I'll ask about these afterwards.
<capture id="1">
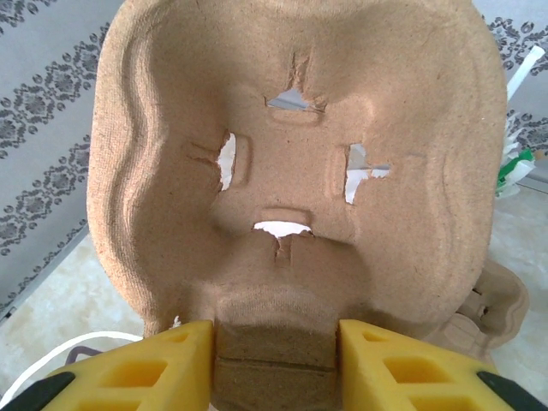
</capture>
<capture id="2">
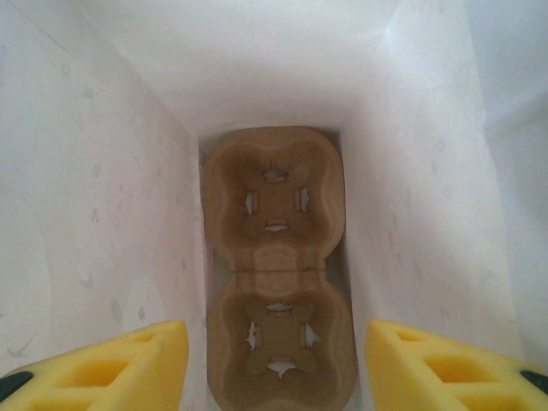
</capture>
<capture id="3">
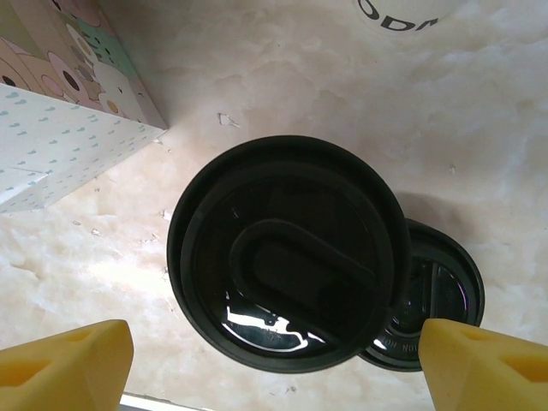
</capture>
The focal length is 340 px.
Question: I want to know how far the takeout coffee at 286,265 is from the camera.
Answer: 11.6 centimetres

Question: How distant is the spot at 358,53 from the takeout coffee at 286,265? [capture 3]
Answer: 16.2 centimetres

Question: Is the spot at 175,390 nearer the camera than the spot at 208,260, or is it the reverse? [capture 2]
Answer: the spot at 175,390

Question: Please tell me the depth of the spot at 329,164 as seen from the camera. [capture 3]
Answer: 11.7 centimetres

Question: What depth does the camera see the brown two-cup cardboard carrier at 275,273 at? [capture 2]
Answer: 24.5 centimetres

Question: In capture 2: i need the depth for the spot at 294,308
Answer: 28.0 centimetres

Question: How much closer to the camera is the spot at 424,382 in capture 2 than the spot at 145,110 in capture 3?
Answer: 14.4 centimetres

